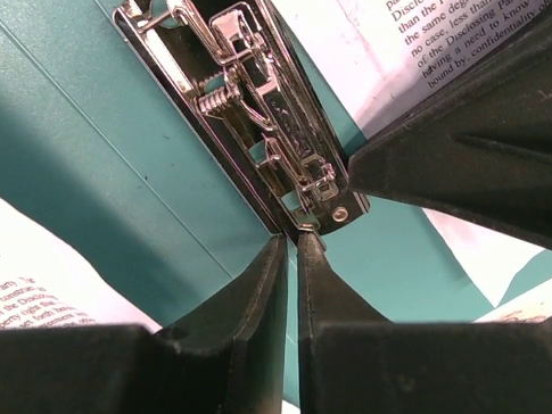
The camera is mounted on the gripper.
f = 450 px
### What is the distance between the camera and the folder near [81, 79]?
approximately 11.3 cm

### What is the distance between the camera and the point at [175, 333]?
approximately 7.3 cm

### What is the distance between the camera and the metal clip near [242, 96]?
approximately 12.6 cm

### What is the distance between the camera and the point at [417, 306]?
approximately 20.2 cm

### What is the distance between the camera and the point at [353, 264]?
approximately 17.6 cm

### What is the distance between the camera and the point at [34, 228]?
approximately 13.1 cm

